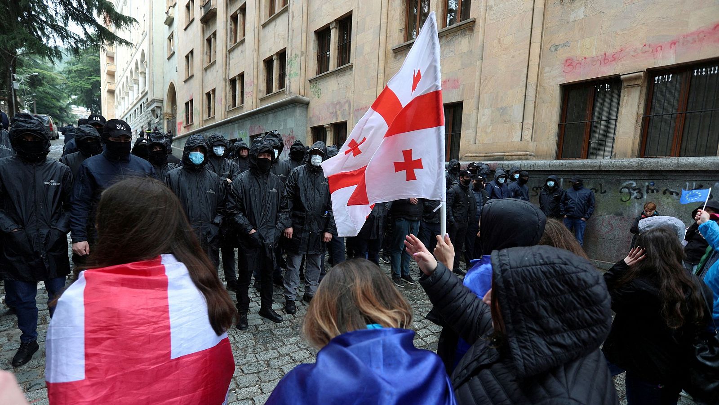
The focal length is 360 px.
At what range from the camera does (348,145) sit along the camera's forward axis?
9.02 ft

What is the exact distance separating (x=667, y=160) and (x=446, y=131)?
5378 millimetres

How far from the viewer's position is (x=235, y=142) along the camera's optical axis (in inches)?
348

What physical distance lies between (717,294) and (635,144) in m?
6.22

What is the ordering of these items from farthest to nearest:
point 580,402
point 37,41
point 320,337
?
point 37,41, point 320,337, point 580,402

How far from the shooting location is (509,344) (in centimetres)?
101

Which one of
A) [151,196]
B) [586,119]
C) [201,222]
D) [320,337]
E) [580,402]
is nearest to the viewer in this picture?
[580,402]

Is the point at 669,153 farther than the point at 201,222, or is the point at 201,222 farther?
the point at 669,153

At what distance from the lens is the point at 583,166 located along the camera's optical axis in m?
7.86

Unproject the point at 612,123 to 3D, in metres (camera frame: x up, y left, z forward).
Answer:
(1.72, -5.53, 7.91)

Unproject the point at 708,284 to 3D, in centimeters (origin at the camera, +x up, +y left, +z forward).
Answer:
(-59, -252, 261)

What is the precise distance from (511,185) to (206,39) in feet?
81.9

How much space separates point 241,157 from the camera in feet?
24.6

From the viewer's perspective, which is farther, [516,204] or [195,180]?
[195,180]

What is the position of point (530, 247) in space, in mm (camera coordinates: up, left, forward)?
(-139, -527, 1111)

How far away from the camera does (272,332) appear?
4.02 m

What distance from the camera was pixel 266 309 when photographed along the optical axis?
438cm

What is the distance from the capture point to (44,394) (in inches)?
108

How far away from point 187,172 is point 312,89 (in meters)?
12.5

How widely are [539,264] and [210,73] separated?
2734cm

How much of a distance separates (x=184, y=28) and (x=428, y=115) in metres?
32.7

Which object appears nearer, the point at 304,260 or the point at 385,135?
the point at 385,135

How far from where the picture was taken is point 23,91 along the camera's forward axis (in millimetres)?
30688
